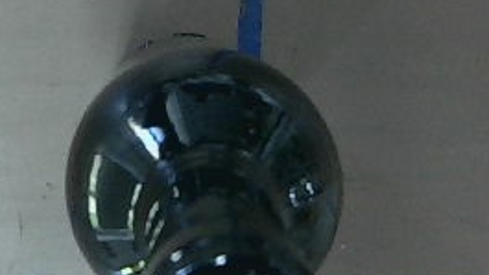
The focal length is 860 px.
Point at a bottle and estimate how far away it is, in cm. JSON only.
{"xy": [203, 172], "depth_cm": 17.6}
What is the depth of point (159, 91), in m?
0.21
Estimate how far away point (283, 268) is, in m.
0.12
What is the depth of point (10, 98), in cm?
37.3
